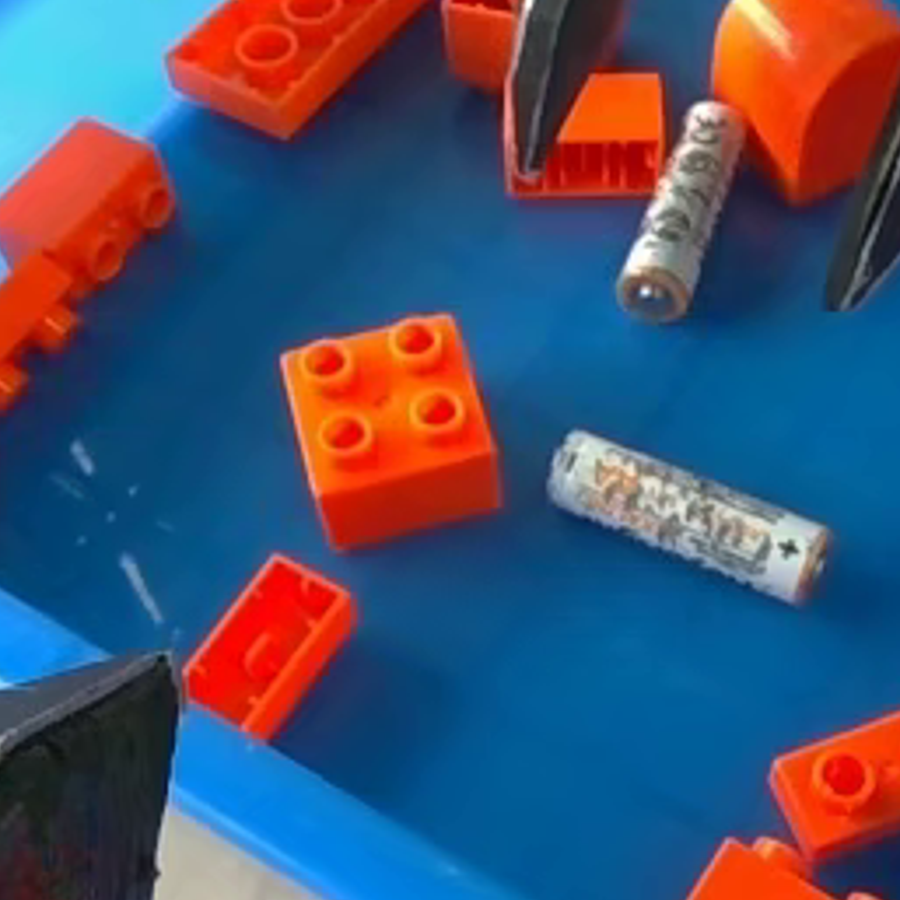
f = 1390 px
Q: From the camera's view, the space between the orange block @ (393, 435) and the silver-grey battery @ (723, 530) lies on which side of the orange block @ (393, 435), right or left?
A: Right
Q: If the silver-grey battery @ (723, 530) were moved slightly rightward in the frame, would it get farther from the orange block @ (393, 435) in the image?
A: Yes
